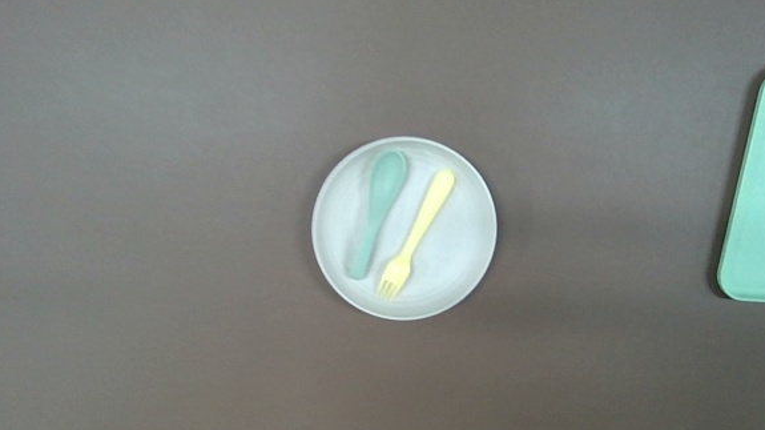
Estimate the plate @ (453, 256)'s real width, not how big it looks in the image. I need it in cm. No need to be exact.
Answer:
20 centimetres.
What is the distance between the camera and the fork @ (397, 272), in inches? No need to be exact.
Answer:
23 inches.
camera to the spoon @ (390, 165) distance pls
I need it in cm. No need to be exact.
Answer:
56 centimetres.
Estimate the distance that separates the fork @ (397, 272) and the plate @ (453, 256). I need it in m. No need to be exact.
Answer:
0.07 metres.
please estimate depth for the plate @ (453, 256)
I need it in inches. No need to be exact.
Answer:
23 inches.
